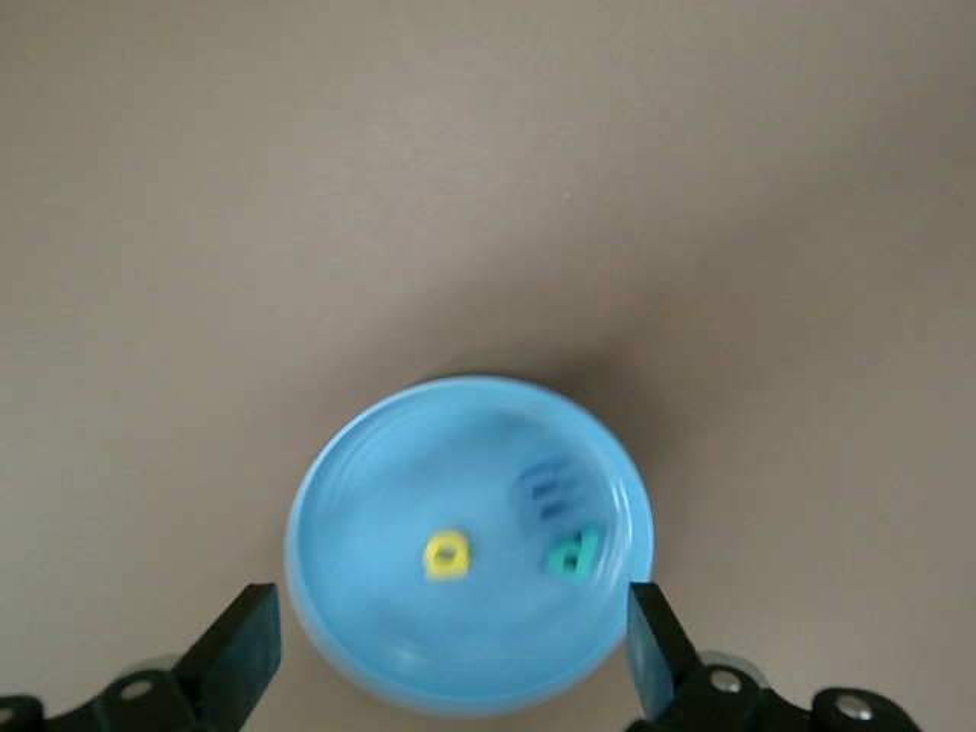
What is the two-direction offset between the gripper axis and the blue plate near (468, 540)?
Left by 0.004 metres, down by 0.049 metres
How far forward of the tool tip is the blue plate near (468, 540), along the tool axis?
Approximately 0.169 metres
